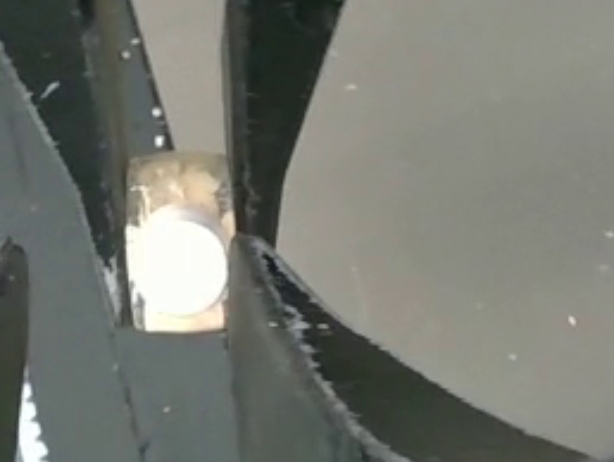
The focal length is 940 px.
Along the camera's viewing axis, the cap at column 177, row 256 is 0.168 meters out.
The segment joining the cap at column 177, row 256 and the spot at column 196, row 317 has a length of 0.019 meters.
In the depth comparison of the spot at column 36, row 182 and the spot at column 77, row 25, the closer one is the spot at column 77, row 25.
